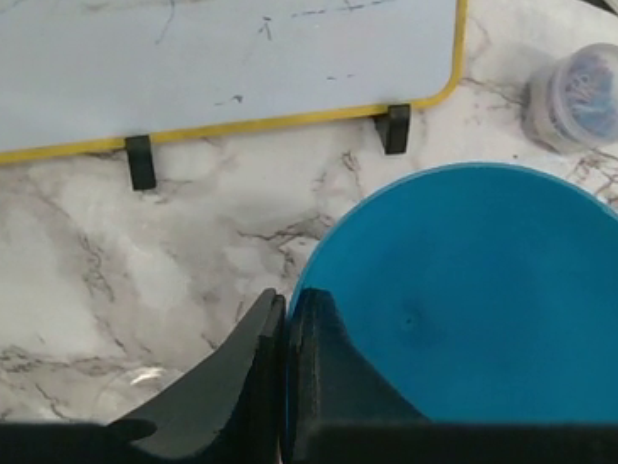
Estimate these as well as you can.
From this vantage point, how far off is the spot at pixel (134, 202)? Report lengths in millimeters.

388 mm

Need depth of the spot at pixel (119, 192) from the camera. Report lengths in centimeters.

38.7 cm

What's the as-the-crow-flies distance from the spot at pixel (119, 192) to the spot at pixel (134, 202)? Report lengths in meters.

0.010 m

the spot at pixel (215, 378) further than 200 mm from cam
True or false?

False

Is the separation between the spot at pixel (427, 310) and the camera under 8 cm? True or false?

False

